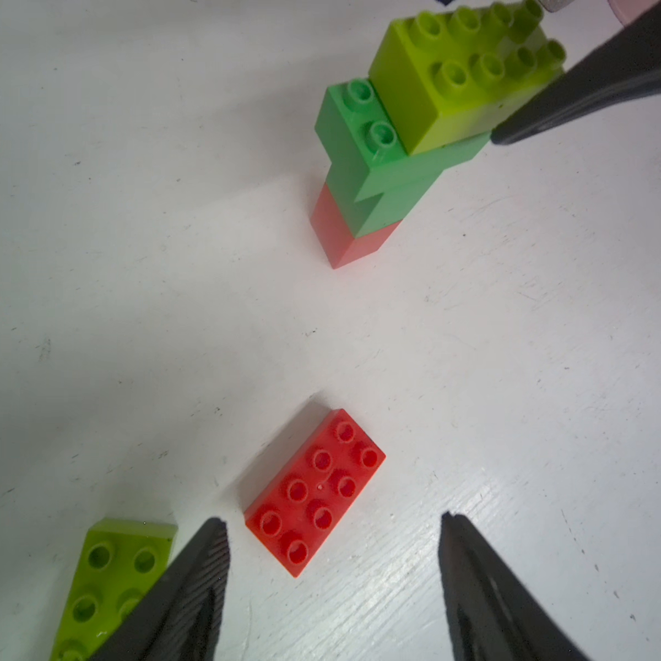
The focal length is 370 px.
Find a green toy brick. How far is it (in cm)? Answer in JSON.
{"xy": [461, 65], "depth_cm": 10.9}
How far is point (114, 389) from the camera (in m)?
0.171
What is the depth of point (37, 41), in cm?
19.7
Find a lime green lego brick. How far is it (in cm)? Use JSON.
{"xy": [123, 561], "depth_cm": 14.1}
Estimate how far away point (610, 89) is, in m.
0.099
